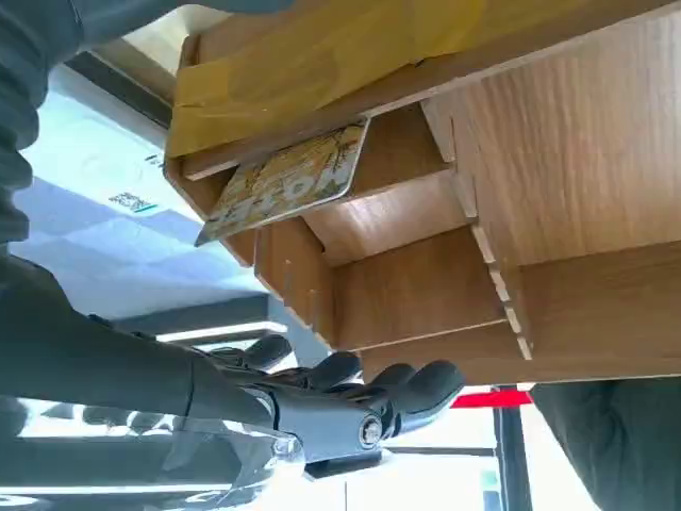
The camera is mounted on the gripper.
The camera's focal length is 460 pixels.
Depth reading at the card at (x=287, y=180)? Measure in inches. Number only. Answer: 5.2
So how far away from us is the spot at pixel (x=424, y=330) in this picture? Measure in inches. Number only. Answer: 8.8
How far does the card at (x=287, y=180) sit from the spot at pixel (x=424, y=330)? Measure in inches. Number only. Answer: 4.8
